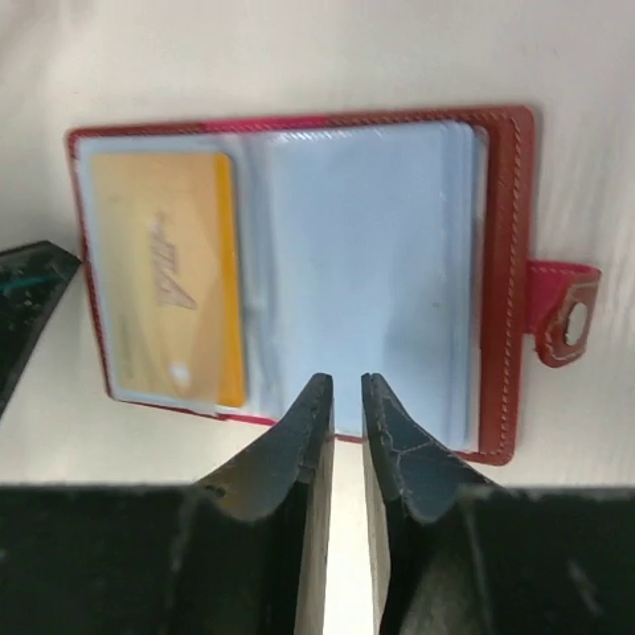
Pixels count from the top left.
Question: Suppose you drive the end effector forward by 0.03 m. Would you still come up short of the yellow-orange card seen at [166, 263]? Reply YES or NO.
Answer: YES

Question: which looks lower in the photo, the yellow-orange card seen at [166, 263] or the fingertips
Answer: The fingertips are lower in the photo.

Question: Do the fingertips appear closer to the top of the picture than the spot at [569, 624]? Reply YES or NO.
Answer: YES.

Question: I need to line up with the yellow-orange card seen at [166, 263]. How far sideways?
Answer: 0.061 m to the left, more or less.

